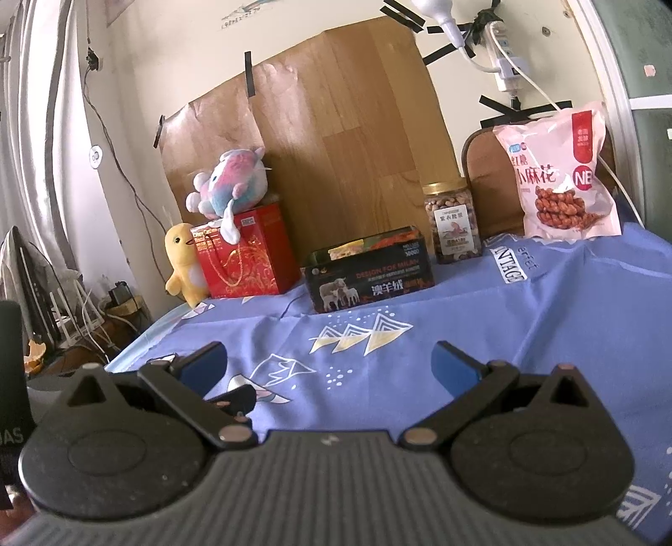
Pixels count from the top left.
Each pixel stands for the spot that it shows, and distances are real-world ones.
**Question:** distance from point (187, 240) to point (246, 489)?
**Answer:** Best guess: 29.6 inches.

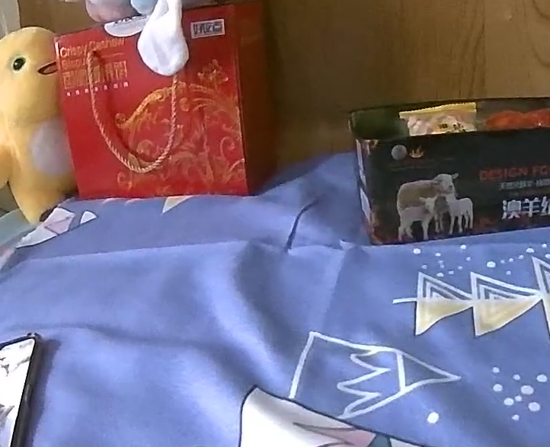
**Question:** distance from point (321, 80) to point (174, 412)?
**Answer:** Best guess: 17.2 inches.

